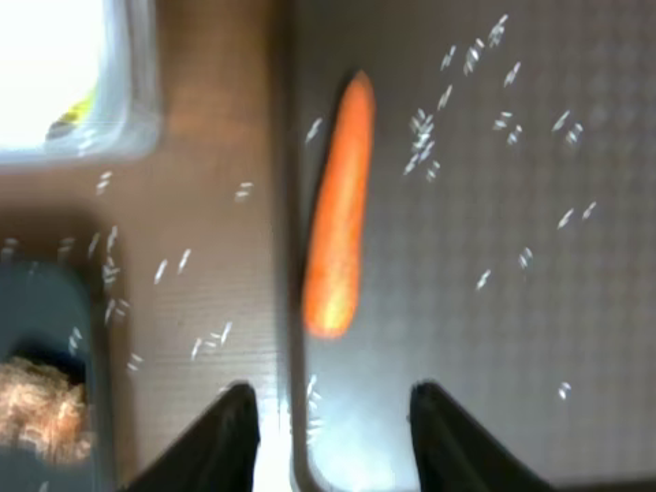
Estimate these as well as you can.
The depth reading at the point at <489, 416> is 10.8 inches.
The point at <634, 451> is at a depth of 11.2 inches.
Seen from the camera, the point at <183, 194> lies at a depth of 9.7 inches.
